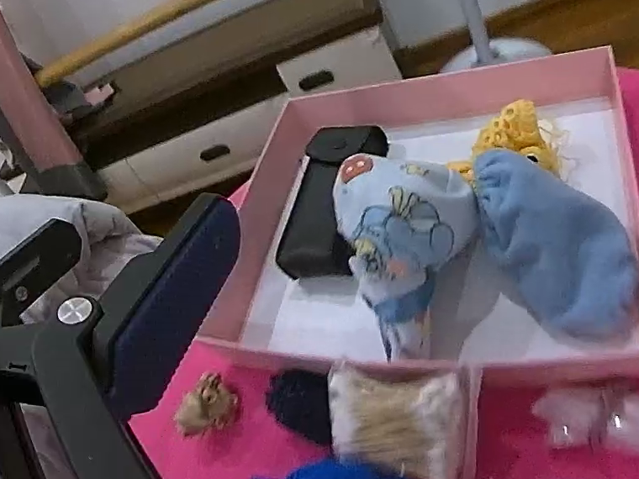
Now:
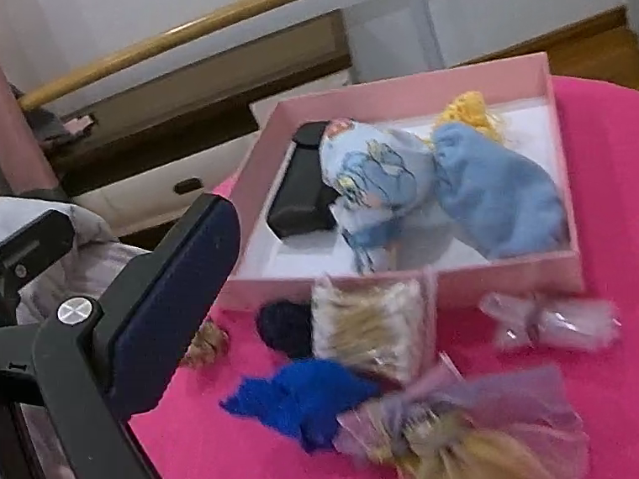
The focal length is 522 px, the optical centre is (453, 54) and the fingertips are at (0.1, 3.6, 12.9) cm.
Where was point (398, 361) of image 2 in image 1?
[433, 465]
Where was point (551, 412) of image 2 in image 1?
out of view
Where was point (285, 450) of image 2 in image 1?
out of view
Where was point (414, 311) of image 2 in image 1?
[452, 412]
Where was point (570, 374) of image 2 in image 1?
out of view
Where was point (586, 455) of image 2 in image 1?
out of view
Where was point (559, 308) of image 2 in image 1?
[628, 410]
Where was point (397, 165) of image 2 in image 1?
[429, 217]
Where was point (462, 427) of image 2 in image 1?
out of view
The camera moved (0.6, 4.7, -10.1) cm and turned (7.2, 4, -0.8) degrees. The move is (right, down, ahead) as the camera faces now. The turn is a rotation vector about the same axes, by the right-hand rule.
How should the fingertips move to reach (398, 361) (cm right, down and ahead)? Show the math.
In image 1: (433, 465)
Lens distortion: too large to triangulate
Depth ≈ 27.4 cm
Right of the camera ≈ -3.3 cm
Down from the camera ≈ 18.6 cm
From the fingertips = (right, down, depth) − fingertips = (-3.3, 18.6, 27.4) − (0.1, 3.6, 12.9) = (-3.4, 15.0, 14.5) cm
Would closing now pinch that exact spot? no
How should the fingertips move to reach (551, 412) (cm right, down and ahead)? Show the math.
In image 1: out of view, so can't triangulate
Depth ≈ 21.8 cm
Right of the camera ≈ 5.1 cm
Down from the camera ≈ 18.4 cm
From the fingertips = (right, down, depth) − fingertips = (5.1, 18.4, 21.8) − (0.1, 3.6, 12.9) = (5.0, 14.8, 8.9) cm
Would closing now pinch that exact spot? no
